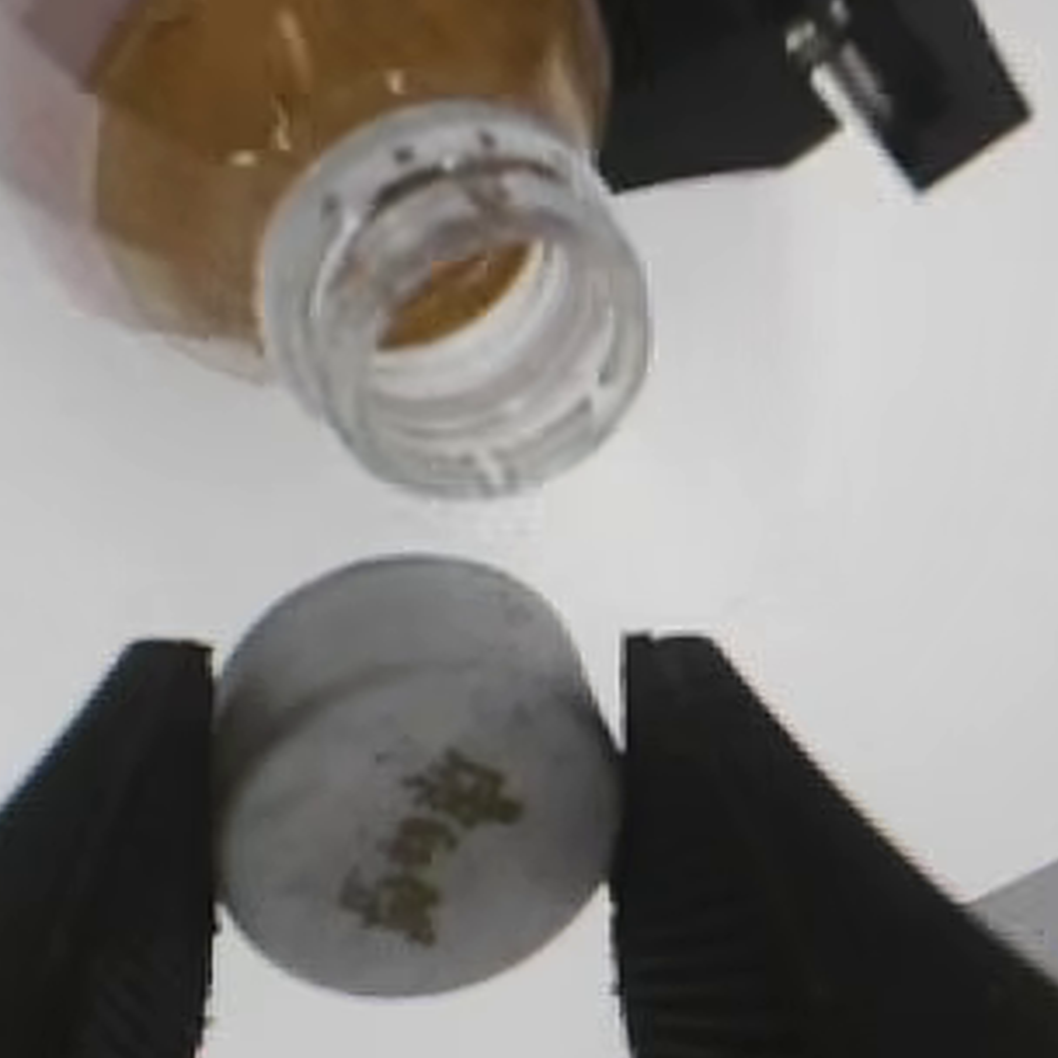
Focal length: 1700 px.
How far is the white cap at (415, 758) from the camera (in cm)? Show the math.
True size ≈ 3.2 cm
Edge pixels: (415, 558), (415, 997)
Apparent size = 997 − 558 = 439 px
Depth = focal length × true size ÷ apparent size = 1700 × 3.2 ÷ 439 = 12.4 cm
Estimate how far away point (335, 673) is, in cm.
12.1
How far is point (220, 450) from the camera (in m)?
0.382
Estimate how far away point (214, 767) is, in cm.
11.9
